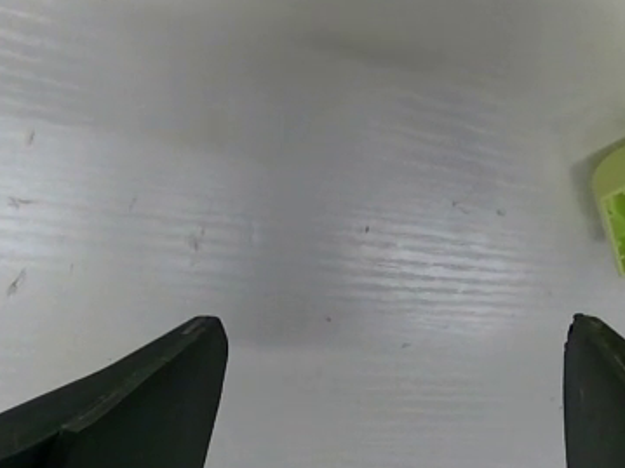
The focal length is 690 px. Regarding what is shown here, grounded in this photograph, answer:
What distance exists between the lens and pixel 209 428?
143mm

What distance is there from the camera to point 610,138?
20.4 centimetres

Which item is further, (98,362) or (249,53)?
(98,362)

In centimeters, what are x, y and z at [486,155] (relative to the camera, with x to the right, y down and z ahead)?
(5.2, -2.3, 20.1)

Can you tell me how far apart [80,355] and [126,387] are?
0.12 metres

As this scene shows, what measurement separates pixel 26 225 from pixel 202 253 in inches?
1.82

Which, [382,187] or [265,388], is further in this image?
[265,388]

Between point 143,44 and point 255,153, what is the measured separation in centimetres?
3.9

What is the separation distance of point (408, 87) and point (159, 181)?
7.2 cm

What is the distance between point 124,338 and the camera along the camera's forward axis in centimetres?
21.3

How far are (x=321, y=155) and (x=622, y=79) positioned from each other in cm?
9.2

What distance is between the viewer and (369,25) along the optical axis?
0.18m

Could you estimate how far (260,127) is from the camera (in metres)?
0.19

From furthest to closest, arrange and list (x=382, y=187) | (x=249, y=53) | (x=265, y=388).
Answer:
1. (x=265, y=388)
2. (x=382, y=187)
3. (x=249, y=53)

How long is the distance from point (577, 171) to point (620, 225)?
2.2 centimetres

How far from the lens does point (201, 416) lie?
137 mm

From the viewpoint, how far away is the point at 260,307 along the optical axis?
0.703 ft

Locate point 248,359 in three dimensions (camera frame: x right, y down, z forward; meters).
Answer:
(-0.020, 0.040, 0.223)

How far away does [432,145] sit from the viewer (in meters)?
0.20

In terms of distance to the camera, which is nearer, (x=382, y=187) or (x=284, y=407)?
(x=382, y=187)

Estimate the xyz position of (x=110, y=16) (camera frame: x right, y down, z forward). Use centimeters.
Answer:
(-4.7, -5.2, 17.1)

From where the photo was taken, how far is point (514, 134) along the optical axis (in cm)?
19.9

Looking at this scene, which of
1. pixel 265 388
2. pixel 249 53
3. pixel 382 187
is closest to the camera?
pixel 249 53
